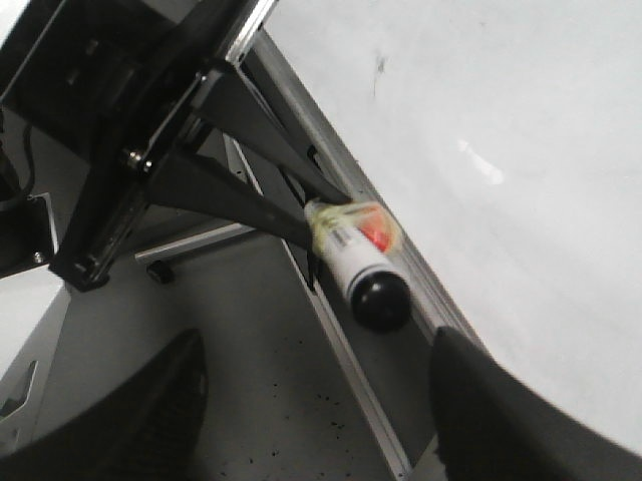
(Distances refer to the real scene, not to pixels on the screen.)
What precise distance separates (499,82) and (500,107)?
15mm

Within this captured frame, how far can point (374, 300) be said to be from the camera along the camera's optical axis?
11.4cm

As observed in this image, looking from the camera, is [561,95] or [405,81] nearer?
[561,95]

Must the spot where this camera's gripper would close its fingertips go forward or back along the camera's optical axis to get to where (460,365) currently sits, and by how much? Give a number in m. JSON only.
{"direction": "back", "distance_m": 0.024}

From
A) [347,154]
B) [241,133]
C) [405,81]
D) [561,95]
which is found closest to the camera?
[241,133]

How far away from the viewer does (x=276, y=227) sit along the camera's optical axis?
7.32 inches

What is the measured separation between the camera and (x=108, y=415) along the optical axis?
2.95 inches

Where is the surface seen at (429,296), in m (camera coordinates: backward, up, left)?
(-0.278, -0.037, -0.059)

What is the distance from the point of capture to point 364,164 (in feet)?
1.10

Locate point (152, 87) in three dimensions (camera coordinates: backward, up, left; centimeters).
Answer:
(-16.7, 4.8, 5.8)

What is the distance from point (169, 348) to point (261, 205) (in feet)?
0.31

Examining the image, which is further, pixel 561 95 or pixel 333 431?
pixel 333 431

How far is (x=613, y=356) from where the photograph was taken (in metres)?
0.21

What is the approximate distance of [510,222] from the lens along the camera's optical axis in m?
0.26

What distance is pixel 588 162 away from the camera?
0.24m

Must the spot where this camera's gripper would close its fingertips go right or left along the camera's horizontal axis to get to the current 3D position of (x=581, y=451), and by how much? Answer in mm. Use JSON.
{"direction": "right", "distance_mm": 34}

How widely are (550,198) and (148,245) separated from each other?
1216mm

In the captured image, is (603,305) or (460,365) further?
(603,305)

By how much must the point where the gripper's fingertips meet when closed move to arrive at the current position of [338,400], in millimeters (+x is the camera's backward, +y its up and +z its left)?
(-966, -343, -29)

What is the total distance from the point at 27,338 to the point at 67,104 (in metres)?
0.30

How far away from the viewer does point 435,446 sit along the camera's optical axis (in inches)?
12.81

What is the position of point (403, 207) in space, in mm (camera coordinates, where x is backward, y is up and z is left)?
(-306, 14, -49)

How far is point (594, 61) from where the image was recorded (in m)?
0.24

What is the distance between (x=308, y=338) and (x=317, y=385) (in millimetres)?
116

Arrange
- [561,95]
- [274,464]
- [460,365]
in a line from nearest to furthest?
[460,365]
[561,95]
[274,464]

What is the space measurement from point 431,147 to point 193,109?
0.551 feet

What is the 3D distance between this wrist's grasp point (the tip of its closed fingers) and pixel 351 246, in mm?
31
